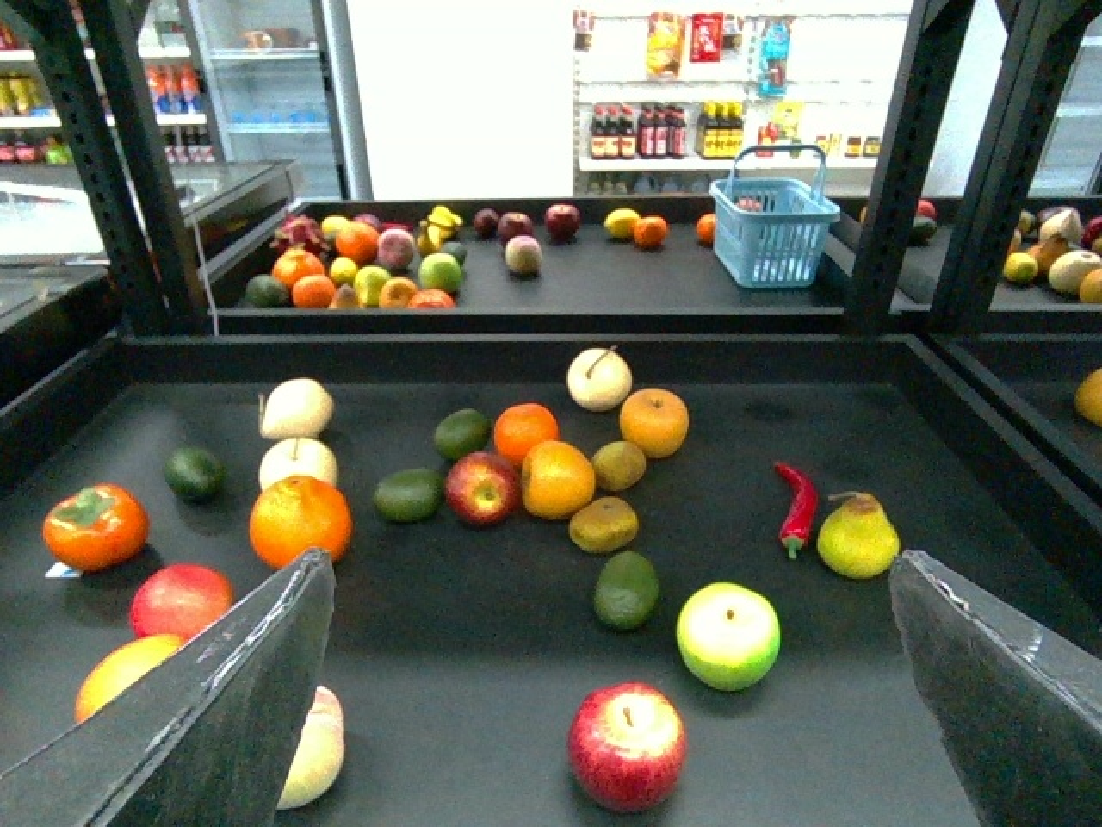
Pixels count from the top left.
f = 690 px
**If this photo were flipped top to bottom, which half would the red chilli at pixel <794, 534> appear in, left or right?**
right

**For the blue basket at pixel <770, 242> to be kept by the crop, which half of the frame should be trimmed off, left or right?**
left

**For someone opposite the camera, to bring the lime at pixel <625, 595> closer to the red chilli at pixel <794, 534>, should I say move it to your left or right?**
left

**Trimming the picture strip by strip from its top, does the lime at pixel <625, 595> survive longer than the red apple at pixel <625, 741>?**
no

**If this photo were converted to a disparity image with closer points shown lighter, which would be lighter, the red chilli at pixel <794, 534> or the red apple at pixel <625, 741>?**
the red apple

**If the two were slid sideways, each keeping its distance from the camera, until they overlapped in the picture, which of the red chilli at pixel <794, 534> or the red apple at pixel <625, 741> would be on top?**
the red apple

